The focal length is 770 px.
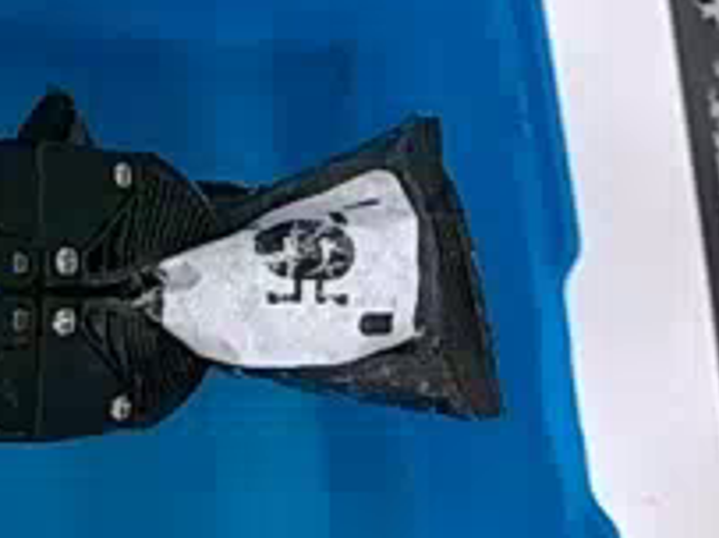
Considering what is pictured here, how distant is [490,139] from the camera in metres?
0.245

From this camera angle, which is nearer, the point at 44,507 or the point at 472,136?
the point at 44,507

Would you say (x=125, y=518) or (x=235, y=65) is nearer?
(x=125, y=518)

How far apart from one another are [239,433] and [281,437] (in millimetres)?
15

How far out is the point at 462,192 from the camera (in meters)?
0.255

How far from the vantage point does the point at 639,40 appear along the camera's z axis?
38.5 cm

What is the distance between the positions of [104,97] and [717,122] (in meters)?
1.724

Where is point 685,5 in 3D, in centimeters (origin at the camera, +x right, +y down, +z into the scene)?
(74.1, -60.3, 167.4)

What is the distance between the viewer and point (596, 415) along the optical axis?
342mm

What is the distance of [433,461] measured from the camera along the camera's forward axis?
268mm

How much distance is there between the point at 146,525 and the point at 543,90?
0.180 metres

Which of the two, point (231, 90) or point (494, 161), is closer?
point (494, 161)

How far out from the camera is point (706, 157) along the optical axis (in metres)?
1.660

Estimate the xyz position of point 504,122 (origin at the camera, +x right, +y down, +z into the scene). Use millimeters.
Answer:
(47, -47, 241)

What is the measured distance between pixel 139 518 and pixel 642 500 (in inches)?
9.20

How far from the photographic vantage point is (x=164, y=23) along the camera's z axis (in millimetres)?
257

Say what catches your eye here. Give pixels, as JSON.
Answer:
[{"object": "black packet", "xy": [327, 270]}]

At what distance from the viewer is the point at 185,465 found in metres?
0.245
